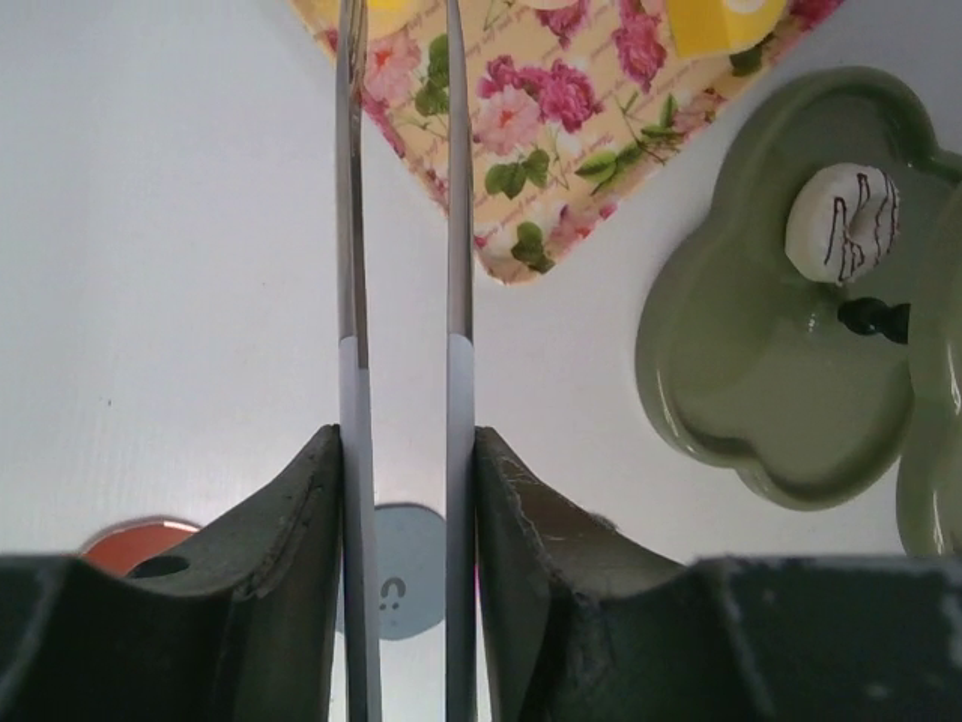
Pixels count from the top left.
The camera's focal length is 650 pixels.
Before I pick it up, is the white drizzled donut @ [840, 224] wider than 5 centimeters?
Yes

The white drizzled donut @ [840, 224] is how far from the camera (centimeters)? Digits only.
36

